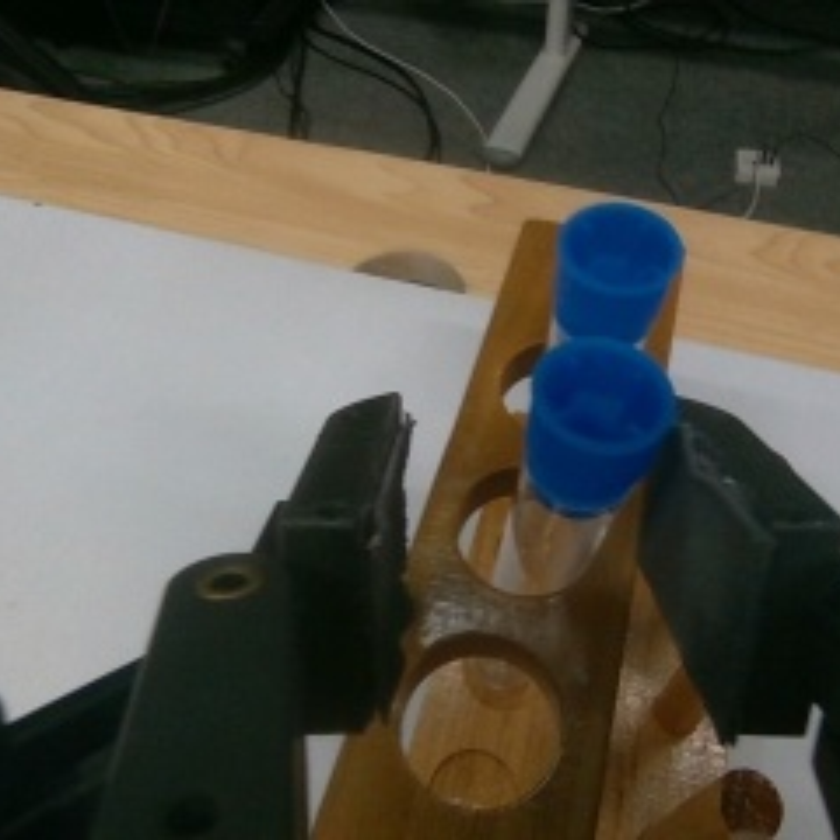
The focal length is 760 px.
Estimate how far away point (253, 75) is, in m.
1.54
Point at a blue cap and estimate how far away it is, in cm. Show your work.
Pixel: (603, 411)
Opposite edges: (600, 341), (600, 509)
Size in the image = 509 - 341 = 168 px
Actual size: about 1.7 cm
Depth = focal length * actual size / size in the image = 760 * 1.7 / 168 = 7.7 cm
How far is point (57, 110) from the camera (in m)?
0.39
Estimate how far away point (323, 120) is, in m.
1.48
